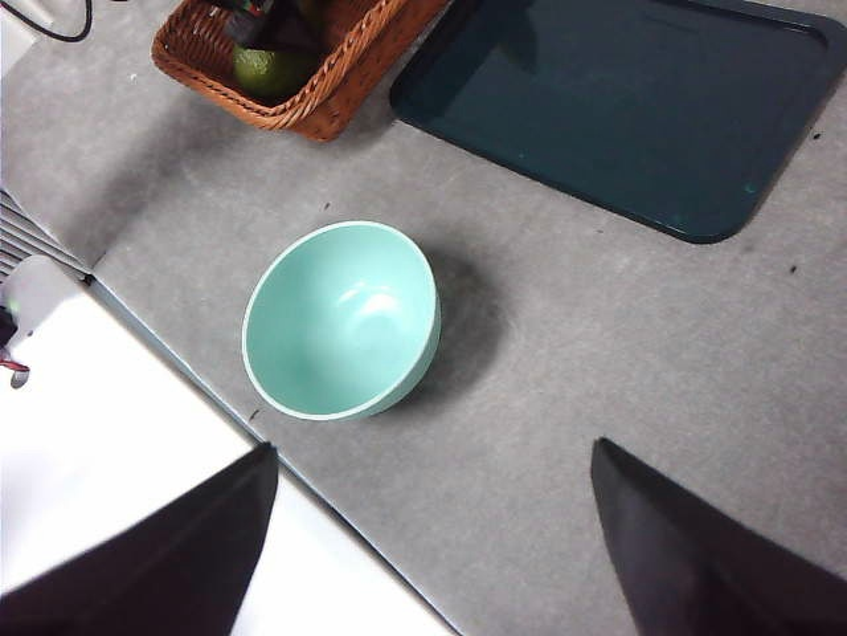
<question>alignment move for the dark tray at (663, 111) (centimetres)?</question>
<answer>14.2 centimeters to the right; 5.6 centimeters up</answer>
<question>In the left-right direction, how far is the teal bowl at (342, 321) from the fingers (centimetres)?</question>
<answer>6.1 centimeters to the left</answer>
<question>How much distance separates the camera from the teal bowl (centimetres)?</question>
<answer>about 39.0 centimeters</answer>
